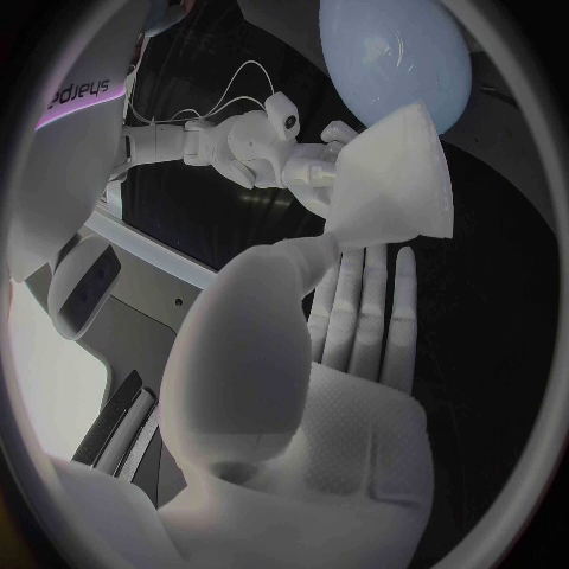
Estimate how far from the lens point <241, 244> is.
145.2 cm
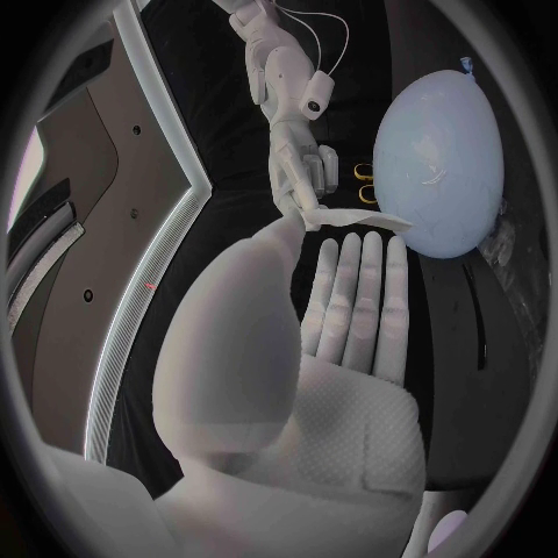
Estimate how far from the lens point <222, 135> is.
110.0 cm
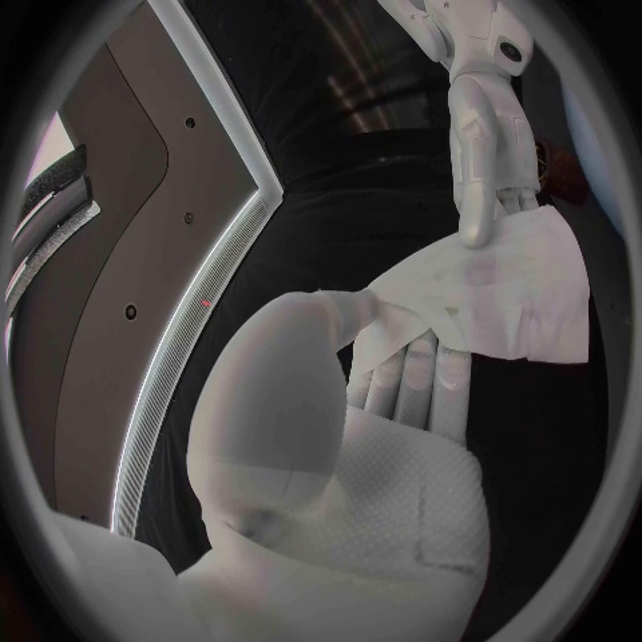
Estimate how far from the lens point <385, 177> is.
91.8 cm
